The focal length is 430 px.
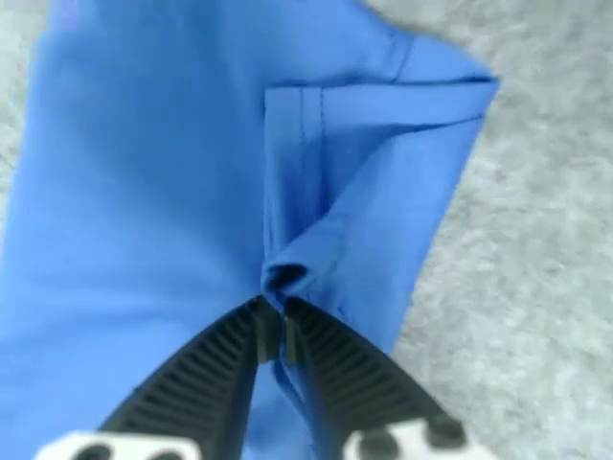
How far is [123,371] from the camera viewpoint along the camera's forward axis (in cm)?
16.2

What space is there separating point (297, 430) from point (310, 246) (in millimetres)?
72

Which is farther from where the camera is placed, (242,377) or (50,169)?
(50,169)

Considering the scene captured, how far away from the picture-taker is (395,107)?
0.434 feet

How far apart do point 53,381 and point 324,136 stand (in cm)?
13.7

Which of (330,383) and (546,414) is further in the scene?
(546,414)

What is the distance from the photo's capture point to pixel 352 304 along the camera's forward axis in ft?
0.480

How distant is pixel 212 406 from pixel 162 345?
0.079m

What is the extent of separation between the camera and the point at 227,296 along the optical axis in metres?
0.152

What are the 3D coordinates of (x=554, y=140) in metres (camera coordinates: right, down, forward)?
(0.081, -0.029, 0.141)

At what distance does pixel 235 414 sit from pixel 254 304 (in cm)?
3.7

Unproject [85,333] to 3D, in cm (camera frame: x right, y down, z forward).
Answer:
(-8.0, 3.8, 15.9)

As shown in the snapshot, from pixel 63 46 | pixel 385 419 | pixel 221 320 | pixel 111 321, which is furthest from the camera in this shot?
pixel 111 321

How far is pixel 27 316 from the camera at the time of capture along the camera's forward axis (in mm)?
159

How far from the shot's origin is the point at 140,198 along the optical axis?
0.480 feet

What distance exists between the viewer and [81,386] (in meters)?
0.164

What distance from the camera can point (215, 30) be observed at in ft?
0.437

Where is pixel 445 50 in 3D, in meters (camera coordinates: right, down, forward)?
(0.043, -0.055, 0.132)

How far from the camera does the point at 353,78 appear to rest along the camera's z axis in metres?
0.133

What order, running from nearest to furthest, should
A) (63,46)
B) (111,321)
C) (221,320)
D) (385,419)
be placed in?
(385,419), (221,320), (63,46), (111,321)

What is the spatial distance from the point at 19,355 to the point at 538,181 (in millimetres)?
197
